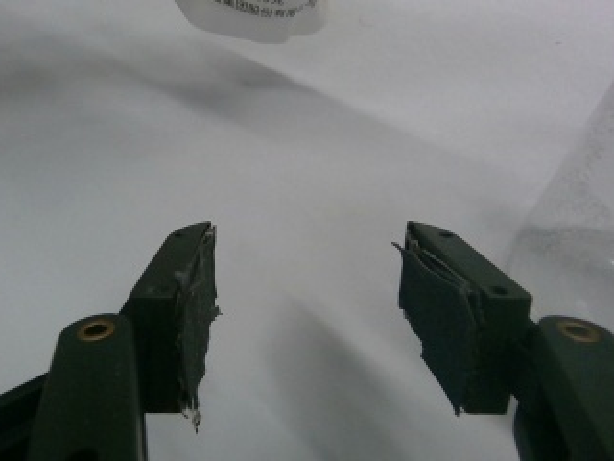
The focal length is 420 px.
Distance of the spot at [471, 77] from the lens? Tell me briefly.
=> Measured from the camera, the spot at [471, 77] is 24.5cm away.
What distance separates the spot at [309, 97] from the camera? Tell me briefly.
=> The distance between the lens and the spot at [309, 97] is 22.6cm.
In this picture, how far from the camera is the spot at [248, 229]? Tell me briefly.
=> From the viewpoint of this photo, the spot at [248, 229] is 16.1cm away.
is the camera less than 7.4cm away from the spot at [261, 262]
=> No
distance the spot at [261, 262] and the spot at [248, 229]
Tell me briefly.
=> The 3D distance between the spot at [261, 262] and the spot at [248, 229] comes to 1.7cm.
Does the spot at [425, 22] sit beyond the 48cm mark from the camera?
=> No
